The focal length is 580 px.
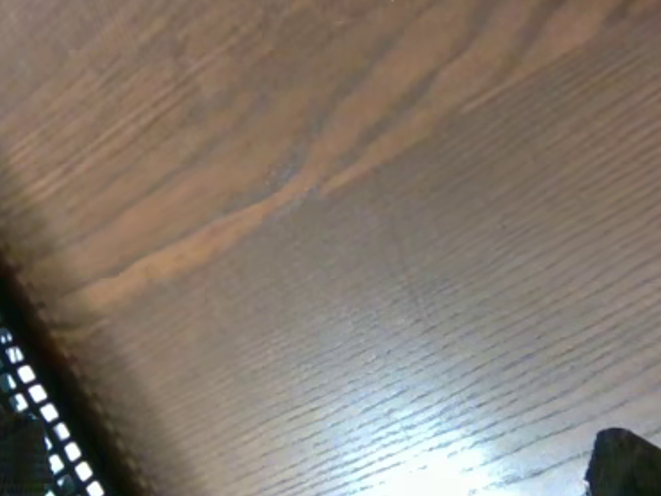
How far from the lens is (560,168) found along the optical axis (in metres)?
0.254

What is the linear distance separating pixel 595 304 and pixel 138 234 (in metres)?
0.228

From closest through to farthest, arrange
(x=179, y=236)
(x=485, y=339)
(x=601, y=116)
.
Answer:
(x=601, y=116) → (x=485, y=339) → (x=179, y=236)

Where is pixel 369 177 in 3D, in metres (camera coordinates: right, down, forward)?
(0.018, -0.033, 0.274)

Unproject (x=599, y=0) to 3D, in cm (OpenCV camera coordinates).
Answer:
(11.1, -10.2, 24.2)

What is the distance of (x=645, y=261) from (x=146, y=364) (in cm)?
25.3

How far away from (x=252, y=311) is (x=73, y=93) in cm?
15.1

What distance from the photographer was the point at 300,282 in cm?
28.9

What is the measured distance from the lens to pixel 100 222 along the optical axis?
0.312 meters

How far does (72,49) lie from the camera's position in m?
0.303

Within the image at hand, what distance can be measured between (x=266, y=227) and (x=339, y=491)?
0.142 m

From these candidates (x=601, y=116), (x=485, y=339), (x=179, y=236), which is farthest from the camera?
(x=179, y=236)

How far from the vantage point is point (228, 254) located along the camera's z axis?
296 mm

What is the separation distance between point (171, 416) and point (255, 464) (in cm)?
5.4

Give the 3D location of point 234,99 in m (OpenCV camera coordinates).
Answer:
(-0.048, -0.074, 0.285)

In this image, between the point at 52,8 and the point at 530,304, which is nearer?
the point at 530,304

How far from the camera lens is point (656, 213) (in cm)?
24.7

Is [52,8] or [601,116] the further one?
[52,8]

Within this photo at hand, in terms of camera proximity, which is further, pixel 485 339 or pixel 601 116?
pixel 485 339

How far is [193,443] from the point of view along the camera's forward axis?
31.6 centimetres

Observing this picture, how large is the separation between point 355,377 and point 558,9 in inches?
7.46

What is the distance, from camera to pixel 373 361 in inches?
11.23

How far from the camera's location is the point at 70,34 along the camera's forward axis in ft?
0.993
